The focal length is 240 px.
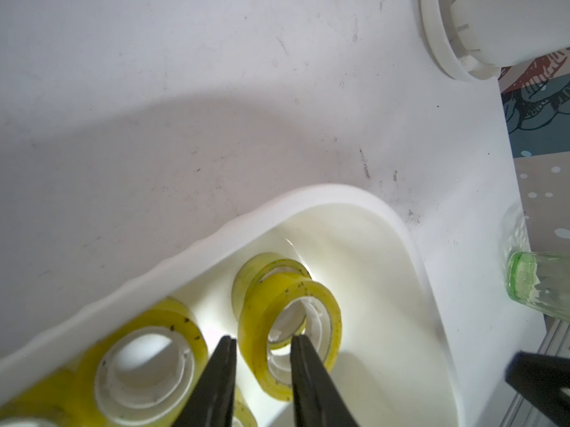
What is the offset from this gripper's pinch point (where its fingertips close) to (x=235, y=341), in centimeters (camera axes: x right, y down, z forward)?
(-1.2, -0.1, 0.0)

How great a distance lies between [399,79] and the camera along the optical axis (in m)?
0.190

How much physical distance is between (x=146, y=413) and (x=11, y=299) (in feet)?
0.217

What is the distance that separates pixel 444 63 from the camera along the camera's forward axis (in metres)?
0.209

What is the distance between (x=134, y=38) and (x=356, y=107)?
5.26 inches

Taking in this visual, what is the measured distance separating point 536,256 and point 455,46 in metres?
0.232

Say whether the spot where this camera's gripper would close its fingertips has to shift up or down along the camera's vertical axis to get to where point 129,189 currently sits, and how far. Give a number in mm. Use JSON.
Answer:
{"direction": "up", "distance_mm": 59}

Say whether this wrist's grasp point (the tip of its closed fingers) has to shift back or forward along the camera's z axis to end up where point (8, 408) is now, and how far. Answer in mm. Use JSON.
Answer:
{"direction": "back", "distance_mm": 25}

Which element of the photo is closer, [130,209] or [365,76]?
[130,209]

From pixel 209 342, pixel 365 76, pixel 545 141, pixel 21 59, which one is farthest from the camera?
pixel 545 141

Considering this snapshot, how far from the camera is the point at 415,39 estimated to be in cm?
19.8

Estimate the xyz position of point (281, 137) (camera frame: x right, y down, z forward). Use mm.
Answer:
(-2, -41, 139)

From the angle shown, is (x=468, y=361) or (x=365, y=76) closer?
(x=365, y=76)

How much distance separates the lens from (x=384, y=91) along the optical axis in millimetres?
181

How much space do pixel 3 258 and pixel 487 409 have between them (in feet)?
1.381

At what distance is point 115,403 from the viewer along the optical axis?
0.289ft

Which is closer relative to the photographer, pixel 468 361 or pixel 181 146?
pixel 181 146

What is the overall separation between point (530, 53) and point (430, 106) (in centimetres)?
6.8

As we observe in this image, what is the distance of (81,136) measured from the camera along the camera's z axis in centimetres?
9.1

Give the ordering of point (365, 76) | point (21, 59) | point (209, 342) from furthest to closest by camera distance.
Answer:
1. point (365, 76)
2. point (209, 342)
3. point (21, 59)

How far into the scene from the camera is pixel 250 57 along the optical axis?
12.7 cm

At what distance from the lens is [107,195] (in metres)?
0.096

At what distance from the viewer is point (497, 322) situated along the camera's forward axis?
0.940ft

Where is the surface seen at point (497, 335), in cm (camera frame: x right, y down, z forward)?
(23.5, 12.6, 28.7)

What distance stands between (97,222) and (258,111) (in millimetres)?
92

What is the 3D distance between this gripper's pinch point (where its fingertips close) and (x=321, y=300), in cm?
3.0

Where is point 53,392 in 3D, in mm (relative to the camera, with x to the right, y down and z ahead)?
(-82, 59, 79)
